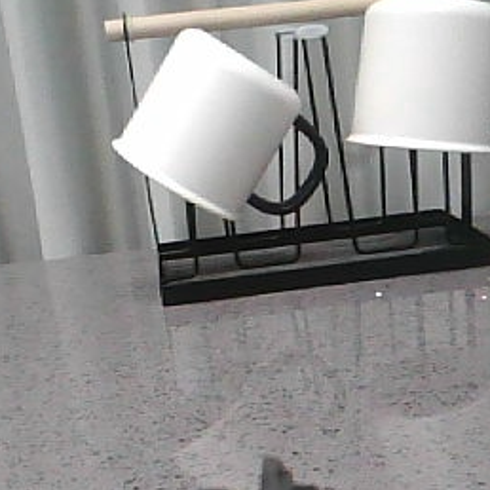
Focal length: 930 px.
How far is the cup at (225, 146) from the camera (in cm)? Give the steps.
Real size ≈ 8.7 cm
Endpoints: (191, 203), (269, 75)
Size in pixels = √((269 − 191)² + (203 − 75)²) = 150 px
Depth = focal length × real size ÷ size in pixels = 930 × 8.7 ÷ 150 = 53.9 cm
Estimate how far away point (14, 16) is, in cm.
71.3
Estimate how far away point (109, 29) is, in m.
0.606
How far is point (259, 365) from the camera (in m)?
0.493
